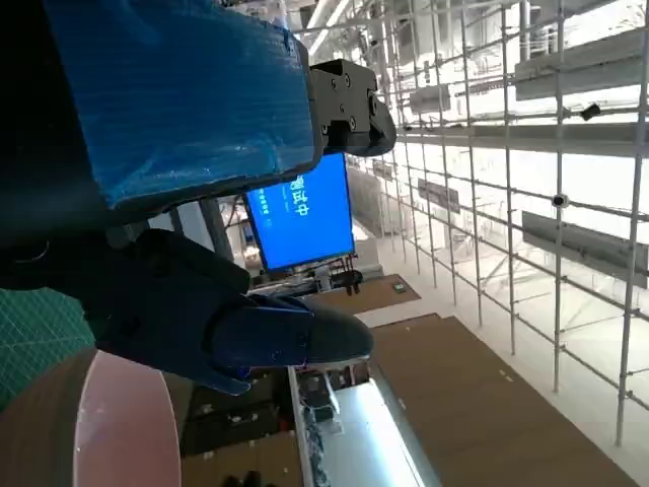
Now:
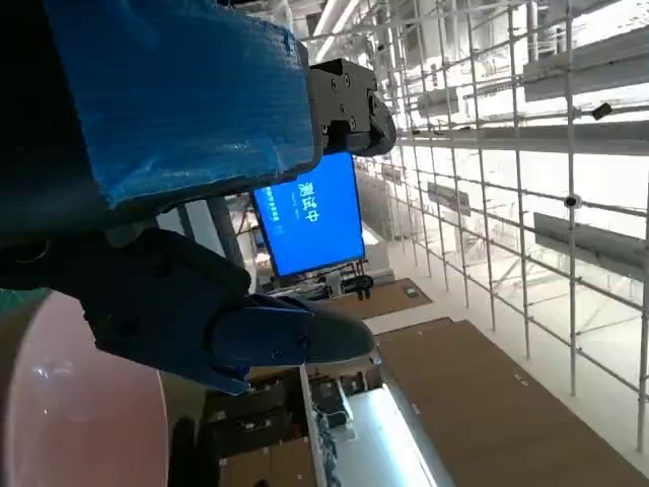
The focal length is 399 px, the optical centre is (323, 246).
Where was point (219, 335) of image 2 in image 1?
on the gripper
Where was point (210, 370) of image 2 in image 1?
on the gripper
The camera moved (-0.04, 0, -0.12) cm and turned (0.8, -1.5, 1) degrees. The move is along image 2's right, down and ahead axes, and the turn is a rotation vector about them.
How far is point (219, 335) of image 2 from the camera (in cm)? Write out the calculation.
Same point in image 1: it moves with the camera, so can't triangulate
Depth ≈ 8.5 cm
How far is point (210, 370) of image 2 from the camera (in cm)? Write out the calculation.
Same point in image 1: it moves with the camera, so can't triangulate
Depth ≈ 8.7 cm
